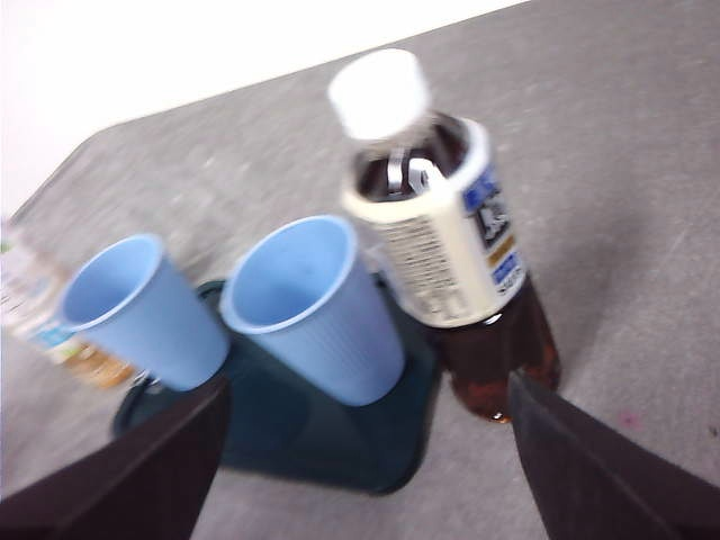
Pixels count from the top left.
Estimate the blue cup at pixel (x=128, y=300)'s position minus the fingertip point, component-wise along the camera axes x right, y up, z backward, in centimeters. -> -15.7, 0.8, -20.8
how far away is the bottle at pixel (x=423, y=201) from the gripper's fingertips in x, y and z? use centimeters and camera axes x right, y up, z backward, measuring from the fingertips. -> 1.8, 5.3, -5.8
